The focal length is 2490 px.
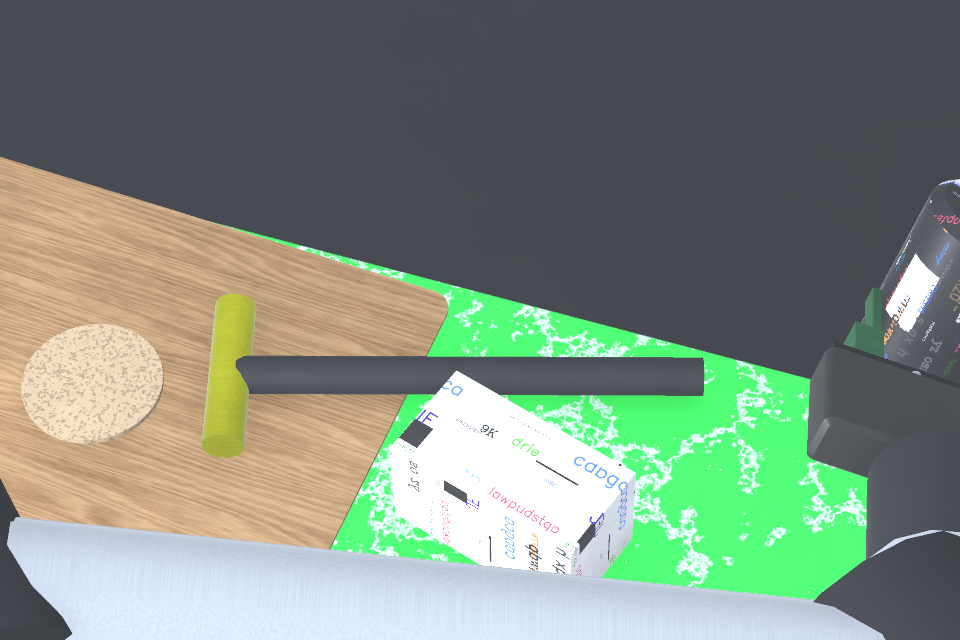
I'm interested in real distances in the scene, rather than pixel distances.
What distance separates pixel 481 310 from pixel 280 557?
61.9 cm

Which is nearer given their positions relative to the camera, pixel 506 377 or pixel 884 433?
pixel 884 433

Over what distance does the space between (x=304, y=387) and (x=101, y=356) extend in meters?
0.140

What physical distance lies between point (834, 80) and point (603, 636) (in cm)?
93.1

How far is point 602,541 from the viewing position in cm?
148.7

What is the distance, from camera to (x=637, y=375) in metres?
1.580

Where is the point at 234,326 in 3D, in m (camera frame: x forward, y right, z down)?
(1.605, -0.158, 0.004)

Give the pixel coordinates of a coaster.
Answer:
[92,383]

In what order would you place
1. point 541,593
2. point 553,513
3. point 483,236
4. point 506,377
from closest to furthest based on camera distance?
point 541,593, point 553,513, point 506,377, point 483,236

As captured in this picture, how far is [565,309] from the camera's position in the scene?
2.236 m

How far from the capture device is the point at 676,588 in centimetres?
107.3

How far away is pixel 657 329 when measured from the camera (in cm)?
221.4

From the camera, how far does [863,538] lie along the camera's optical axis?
1.537m

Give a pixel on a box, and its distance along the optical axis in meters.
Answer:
(510, 485), 1.474 meters

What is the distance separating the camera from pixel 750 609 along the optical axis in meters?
1.062

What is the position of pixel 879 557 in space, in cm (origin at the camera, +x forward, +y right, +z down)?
(107.8, 17.3, 10.3)

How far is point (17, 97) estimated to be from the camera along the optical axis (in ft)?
7.414

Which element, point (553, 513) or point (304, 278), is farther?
point (304, 278)

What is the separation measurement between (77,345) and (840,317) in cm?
75.0
